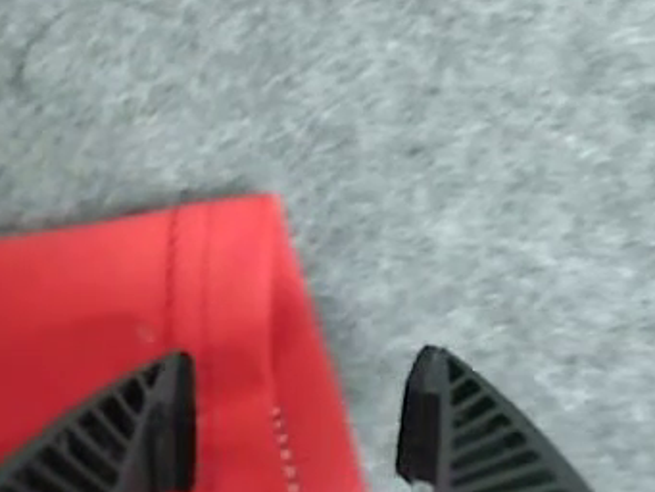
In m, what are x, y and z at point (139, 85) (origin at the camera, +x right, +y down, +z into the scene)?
(-0.037, -0.031, 0.166)

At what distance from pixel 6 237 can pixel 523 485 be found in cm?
9.3

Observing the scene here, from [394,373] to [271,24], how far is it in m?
0.072

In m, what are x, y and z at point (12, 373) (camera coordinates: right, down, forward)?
(-0.050, 0.020, 0.136)

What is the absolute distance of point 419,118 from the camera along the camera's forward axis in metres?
0.165

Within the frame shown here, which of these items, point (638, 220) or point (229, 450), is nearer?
point (229, 450)

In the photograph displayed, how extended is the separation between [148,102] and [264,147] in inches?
0.96

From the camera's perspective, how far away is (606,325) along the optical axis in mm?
155

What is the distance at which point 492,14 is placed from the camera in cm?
17.1

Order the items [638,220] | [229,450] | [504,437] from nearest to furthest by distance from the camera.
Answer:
[504,437], [229,450], [638,220]

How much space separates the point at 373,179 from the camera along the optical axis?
0.529 ft

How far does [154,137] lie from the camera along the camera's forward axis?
0.163 meters

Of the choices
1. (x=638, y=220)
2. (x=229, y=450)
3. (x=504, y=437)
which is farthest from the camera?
(x=638, y=220)

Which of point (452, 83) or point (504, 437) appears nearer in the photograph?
point (504, 437)

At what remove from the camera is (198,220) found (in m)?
0.155

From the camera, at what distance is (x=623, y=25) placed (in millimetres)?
170

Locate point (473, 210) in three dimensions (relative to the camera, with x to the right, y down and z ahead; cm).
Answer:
(2.6, -0.7, 16.0)

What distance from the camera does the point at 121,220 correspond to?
0.507 ft

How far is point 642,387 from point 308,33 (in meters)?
0.088

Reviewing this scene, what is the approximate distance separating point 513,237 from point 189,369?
65 mm

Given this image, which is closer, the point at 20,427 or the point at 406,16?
the point at 20,427

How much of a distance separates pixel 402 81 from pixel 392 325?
0.155 ft

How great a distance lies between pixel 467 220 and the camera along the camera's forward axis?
159 millimetres
